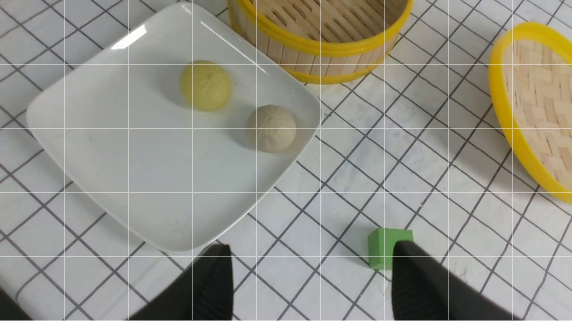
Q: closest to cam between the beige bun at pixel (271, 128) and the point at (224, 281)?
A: Should be the point at (224, 281).
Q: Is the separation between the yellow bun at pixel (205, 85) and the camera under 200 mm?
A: Nope.
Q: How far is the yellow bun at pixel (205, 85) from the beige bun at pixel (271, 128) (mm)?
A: Approximately 82 mm.
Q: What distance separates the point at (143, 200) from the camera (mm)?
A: About 401 mm from the camera.
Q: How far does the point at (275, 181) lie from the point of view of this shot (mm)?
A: Roughly 410 mm from the viewpoint.
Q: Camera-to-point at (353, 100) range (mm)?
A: Somewhere near 488 mm.
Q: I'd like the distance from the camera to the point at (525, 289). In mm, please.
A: I'd say 416 mm.
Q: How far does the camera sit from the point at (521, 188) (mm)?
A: Estimated at 466 mm.
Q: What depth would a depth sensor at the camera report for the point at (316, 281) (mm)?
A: Close to 393 mm.
